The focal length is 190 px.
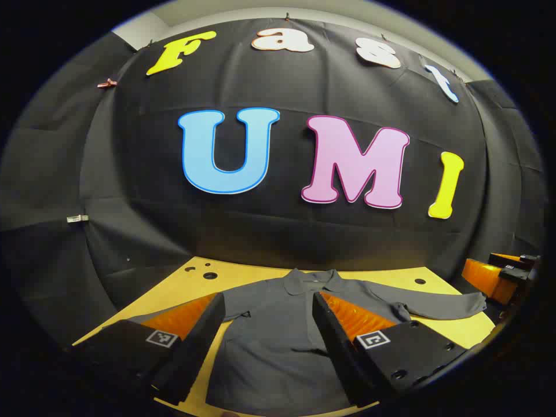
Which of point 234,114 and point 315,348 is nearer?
point 315,348

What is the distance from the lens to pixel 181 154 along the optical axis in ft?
1.753

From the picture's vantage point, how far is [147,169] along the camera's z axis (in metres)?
0.553

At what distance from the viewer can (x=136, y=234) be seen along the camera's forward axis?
60.3cm

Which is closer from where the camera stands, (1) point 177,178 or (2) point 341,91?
(2) point 341,91

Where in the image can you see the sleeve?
(450, 306)

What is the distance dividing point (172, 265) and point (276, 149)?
687 millimetres

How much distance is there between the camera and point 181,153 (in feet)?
1.747

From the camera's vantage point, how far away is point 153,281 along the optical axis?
63.4 cm

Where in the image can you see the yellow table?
(445, 329)

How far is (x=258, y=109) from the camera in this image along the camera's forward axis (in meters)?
0.490

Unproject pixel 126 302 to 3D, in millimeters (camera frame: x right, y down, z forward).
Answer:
(-670, 474, 509)

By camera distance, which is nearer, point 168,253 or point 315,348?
point 315,348

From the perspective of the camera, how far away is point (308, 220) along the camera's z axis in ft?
1.947

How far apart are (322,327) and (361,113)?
62.2 centimetres

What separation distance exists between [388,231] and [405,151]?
31.8 centimetres

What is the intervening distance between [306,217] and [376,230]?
0.834 feet

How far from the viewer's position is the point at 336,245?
617mm

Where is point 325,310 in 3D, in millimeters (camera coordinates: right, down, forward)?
(36, 85, 114)

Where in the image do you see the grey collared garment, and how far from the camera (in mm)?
(270, 341), 290 mm
